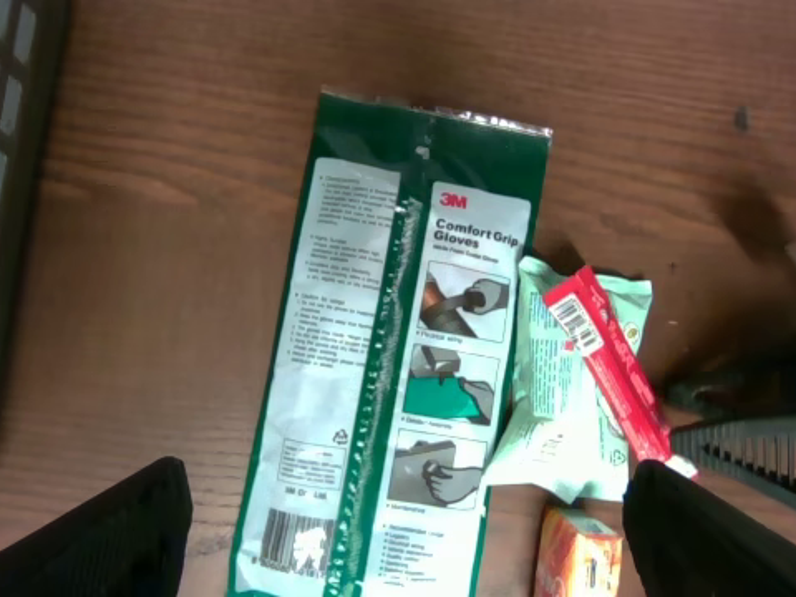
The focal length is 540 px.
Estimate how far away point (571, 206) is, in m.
0.325
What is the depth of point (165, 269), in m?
0.298
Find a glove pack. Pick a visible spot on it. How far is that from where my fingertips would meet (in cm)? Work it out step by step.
Where the fingertips would meet: pixel (398, 490), depth ≈ 9.5 cm
Glove pack: pixel (400, 332), depth ≈ 29.6 cm
Forward = object depth − fingertip depth = 29.6 − 9.5 = 20.1 cm
Right of the fingertips ≈ -0.1 cm
Down from the fingertips ≈ -1.6 cm
Straight-line distance = √(forward² + right² + down²) = √(20.1² + (-0.1)² + (-1.6)²) = 20.2 cm
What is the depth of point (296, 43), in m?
0.316
